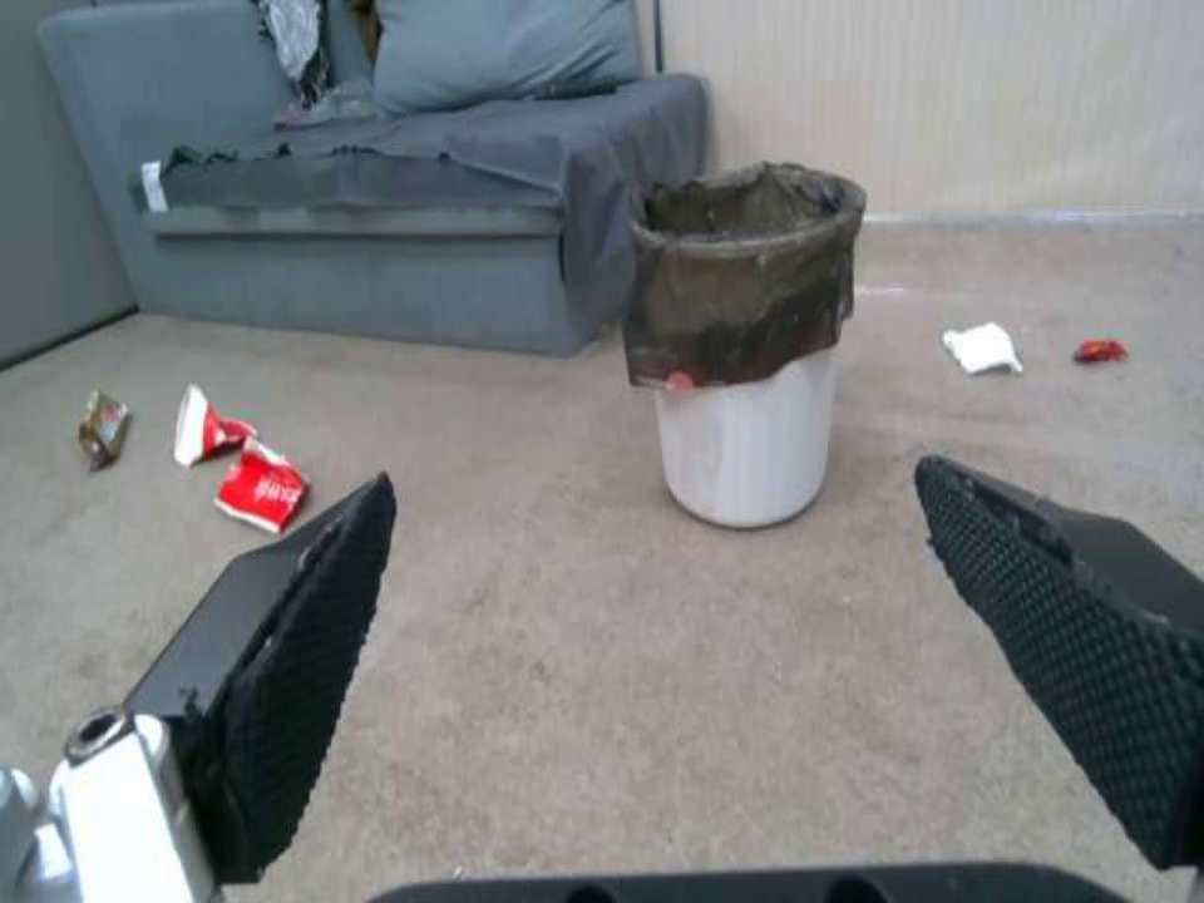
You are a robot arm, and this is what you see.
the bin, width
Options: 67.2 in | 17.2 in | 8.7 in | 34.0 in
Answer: 8.7 in
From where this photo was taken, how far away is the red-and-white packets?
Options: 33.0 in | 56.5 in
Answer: 33.0 in
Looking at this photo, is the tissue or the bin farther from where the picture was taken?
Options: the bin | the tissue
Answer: the tissue
